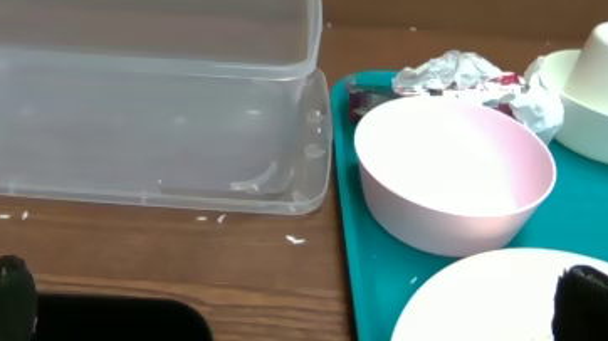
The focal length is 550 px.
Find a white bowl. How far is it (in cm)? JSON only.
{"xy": [457, 168], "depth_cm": 37.4}
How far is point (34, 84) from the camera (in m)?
0.305
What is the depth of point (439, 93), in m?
0.393
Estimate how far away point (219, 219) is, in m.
0.340
